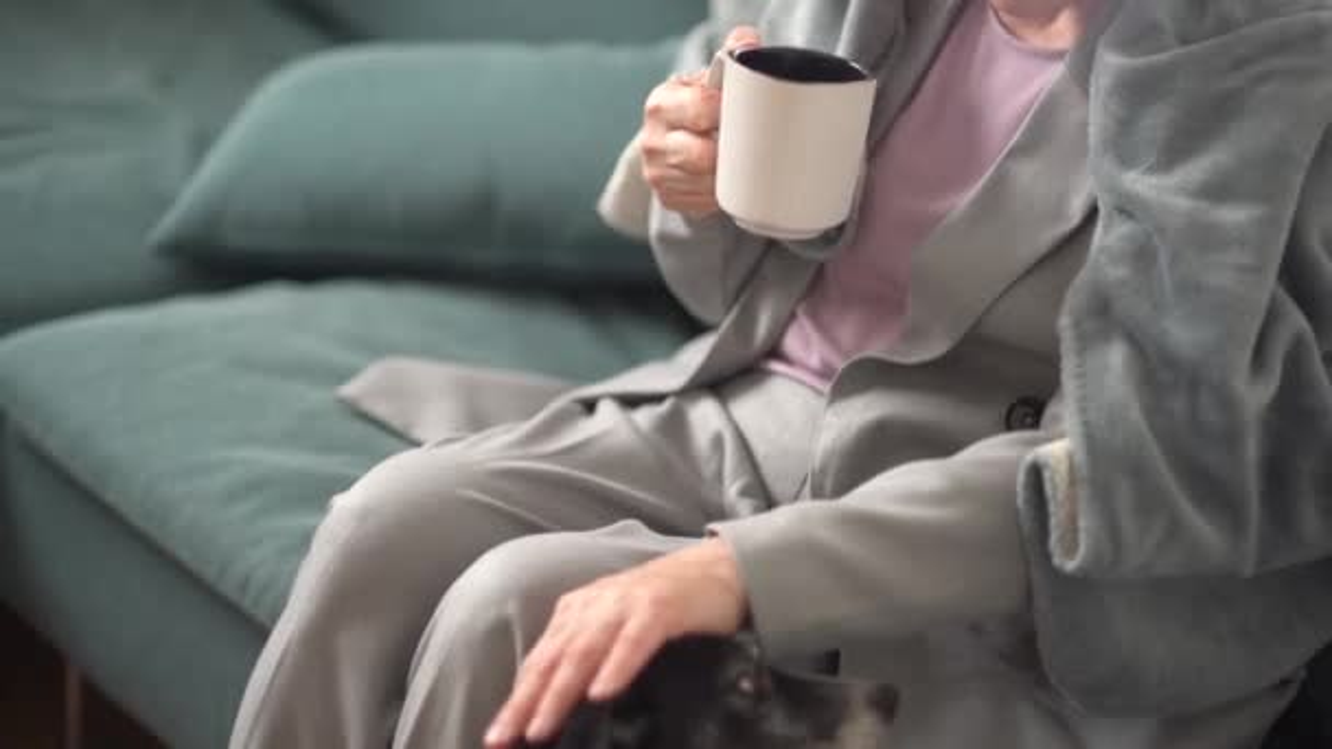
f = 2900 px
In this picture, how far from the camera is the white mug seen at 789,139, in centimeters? 159.5
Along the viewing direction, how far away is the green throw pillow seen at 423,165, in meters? 2.222
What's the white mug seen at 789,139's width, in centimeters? 8.3
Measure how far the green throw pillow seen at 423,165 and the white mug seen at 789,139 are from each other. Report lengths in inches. 26.7
